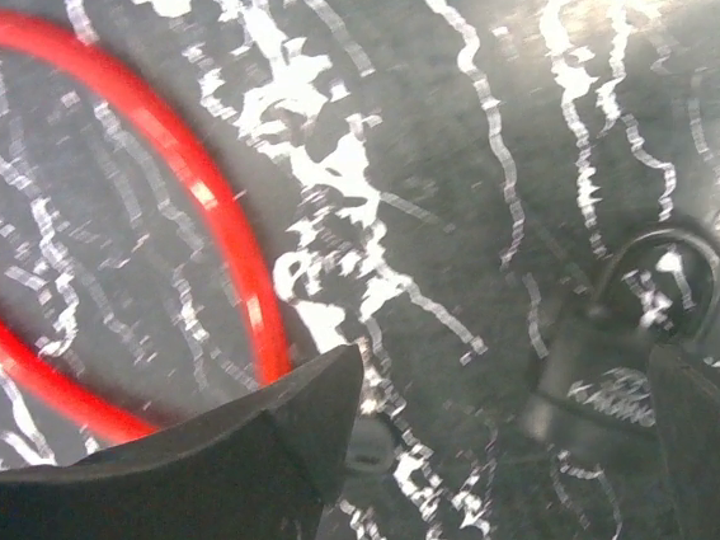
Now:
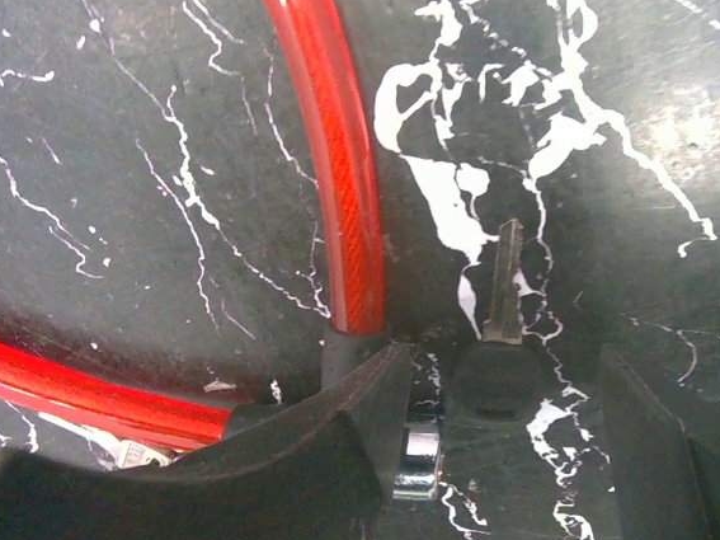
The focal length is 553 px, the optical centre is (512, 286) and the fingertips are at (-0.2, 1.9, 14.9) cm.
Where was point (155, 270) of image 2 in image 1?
[173, 364]
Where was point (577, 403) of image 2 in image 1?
[426, 456]
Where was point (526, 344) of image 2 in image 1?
[379, 418]
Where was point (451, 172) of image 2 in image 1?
[323, 308]
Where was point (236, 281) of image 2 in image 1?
[214, 371]
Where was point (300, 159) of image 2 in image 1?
[242, 303]
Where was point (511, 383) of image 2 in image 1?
[374, 440]
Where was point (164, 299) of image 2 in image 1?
[179, 381]
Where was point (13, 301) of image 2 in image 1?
[108, 378]
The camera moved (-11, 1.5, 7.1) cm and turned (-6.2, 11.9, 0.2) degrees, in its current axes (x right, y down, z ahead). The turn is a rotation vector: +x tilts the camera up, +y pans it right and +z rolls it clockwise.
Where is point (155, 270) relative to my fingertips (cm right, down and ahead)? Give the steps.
Match in image 1: (173, 364)
Lens distortion: small
Corrected for the turn = (173, 364) rotated by (6.2, -11.9, -0.2) degrees = (-6, 313)
Disparity in x = -6 - 155 = -161 px
Pixels from centre = -6 - 512 = -518 px
Depth = (focal length * move right - pixels from centre * move ahead) / disparity = (553 * (-11) - (-518) * 7.1) / (-161) = (-6083 - (-3677.8)) / (-161) = -2405.2 / (-161) = 14.9 cm
Right of the camera = (x - centre x) * depth / focal length = (155 - 512) * 14.9 / 553 = -9.6 cm
Down from the camera = (y - centre y) * depth / focal length = (270 - 286) * 14.9 / 553 = -0.4 cm
Offset = (right, down, depth) - fingertips = (-9.6, -0.4, 14.9) - (-0.2, 1.9, 14.9) = (-9.4, -2.3, 0.0) cm
Between the fingers? no
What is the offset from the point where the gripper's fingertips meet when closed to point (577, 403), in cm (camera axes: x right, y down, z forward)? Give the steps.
Match in image 1: (426, 456)
Lens distortion: small
Corrected for the turn = (426, 456) rotated by (6.2, -11.9, -0.2) degrees = (307, 400)
Disparity in x = 307 - 577 = -270 px
Pixels from centre = 307 - 512 = -205 px
Depth = (focal length * move right - pixels from centre * move ahead) / disparity = (553 * (-11) - (-205) * 7.1) / (-270) = (-6083 - (-1455.5)) / (-270) = -4627.5 / (-270) = 17.1 cm
Right of the camera = (x - centre x) * depth / focal length = (577 - 512) * 17.1 / 553 = 2.0 cm
Down from the camera = (y - centre y) * depth / focal length = (403 - 286) * 17.1 / 553 = 3.6 cm
Offset = (right, down, depth) - fingertips = (2.0, 3.6, 17.1) - (-0.2, 1.9, 14.9) = (2.2, 1.7, 2.2) cm
Between the fingers? no
